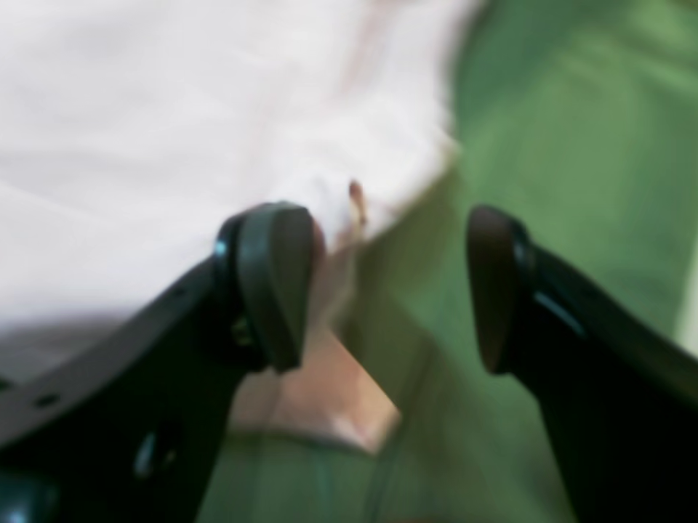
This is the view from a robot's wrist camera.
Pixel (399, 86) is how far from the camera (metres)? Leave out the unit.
0.250

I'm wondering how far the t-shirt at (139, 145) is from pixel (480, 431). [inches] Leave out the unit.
10.3

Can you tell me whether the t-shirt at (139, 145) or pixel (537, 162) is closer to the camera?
t-shirt at (139, 145)

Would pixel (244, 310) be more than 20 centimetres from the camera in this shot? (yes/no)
no

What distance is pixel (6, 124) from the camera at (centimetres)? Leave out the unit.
21.9

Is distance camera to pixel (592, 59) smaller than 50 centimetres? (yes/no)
yes

